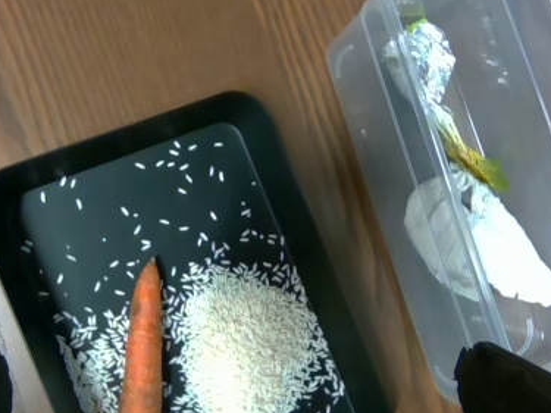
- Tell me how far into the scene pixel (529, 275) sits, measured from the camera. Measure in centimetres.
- 36.4cm
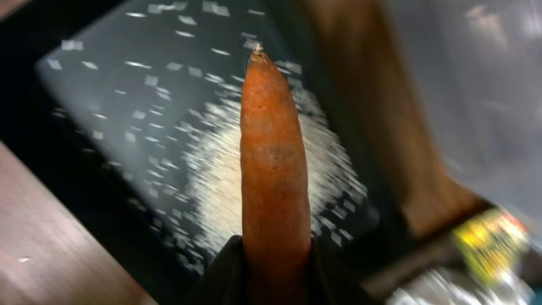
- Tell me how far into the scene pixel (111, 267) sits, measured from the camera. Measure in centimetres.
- 23.4cm
